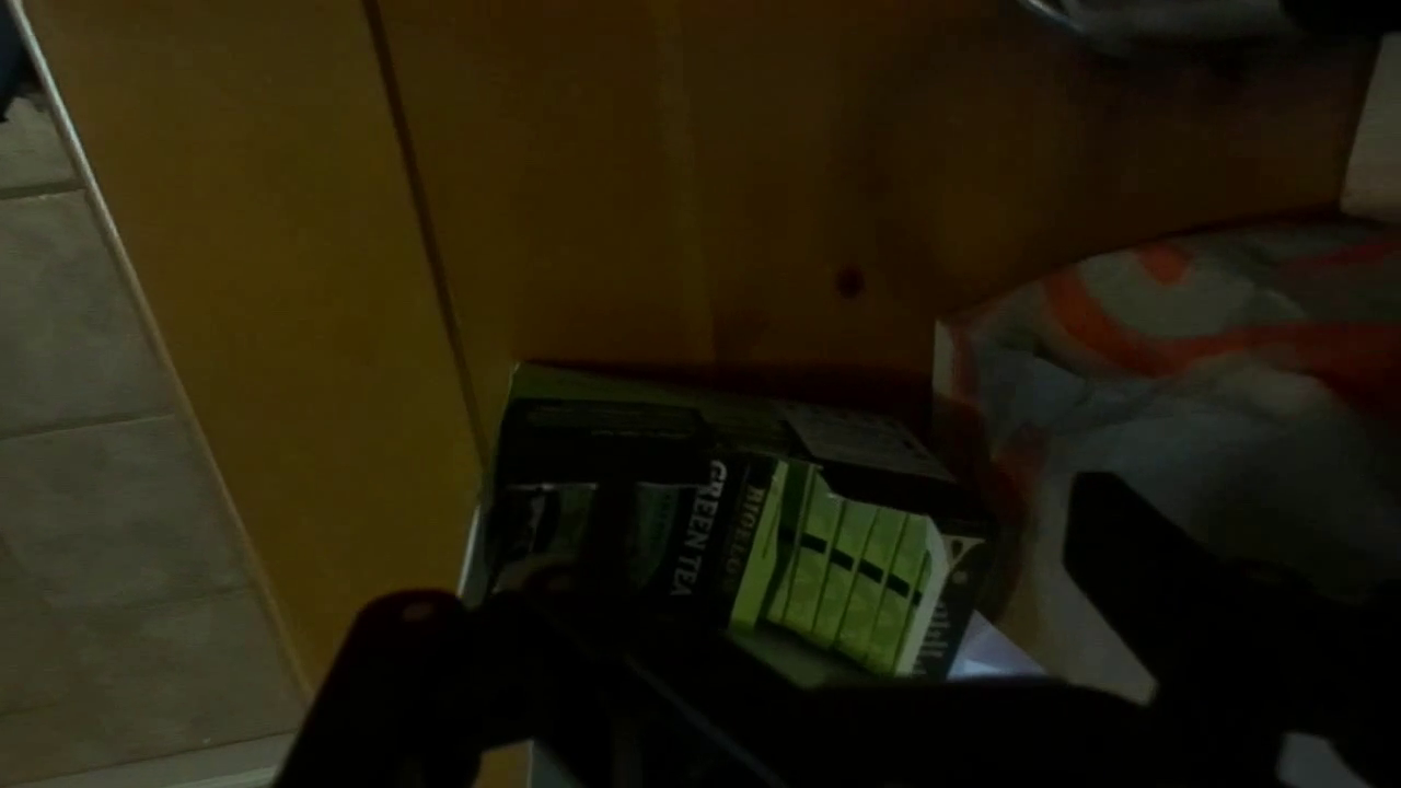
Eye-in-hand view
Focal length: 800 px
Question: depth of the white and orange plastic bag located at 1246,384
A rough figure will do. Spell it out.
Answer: Eighteen centimetres

